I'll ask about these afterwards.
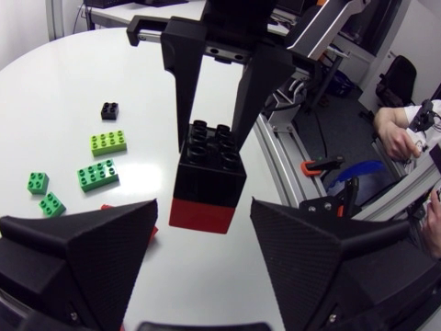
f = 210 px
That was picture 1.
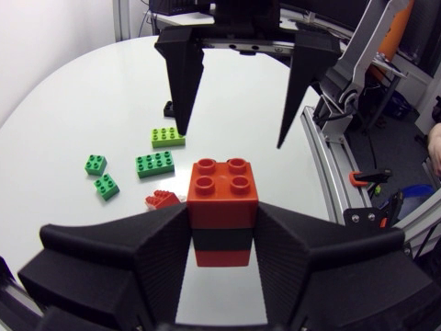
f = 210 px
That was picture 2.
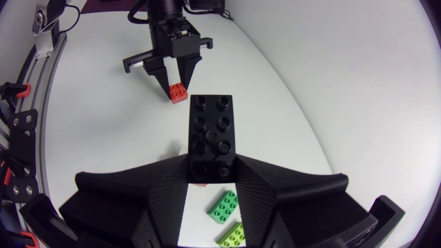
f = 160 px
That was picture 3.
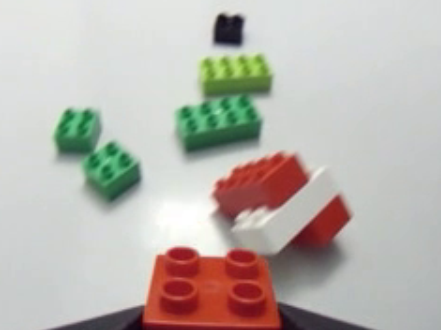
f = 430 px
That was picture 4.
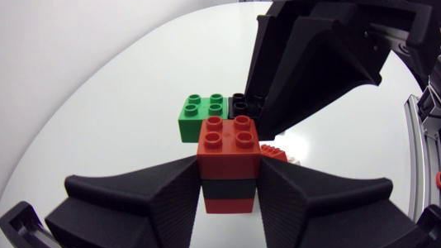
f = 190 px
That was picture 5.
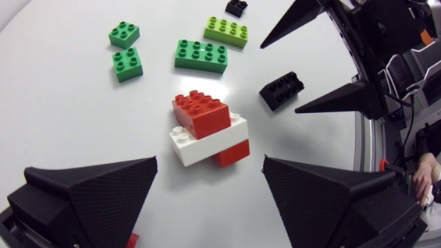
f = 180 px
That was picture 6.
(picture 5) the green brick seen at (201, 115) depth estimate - 0.12 metres
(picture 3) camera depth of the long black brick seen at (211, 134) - 0.11 metres
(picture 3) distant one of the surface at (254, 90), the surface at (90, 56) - the surface at (254, 90)
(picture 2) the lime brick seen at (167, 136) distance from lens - 0.38 metres
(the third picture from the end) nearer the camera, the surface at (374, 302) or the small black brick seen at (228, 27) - the surface at (374, 302)
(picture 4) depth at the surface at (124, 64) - 0.41 metres
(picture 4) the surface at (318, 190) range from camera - 0.25 metres
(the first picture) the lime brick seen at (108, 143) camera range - 0.32 metres
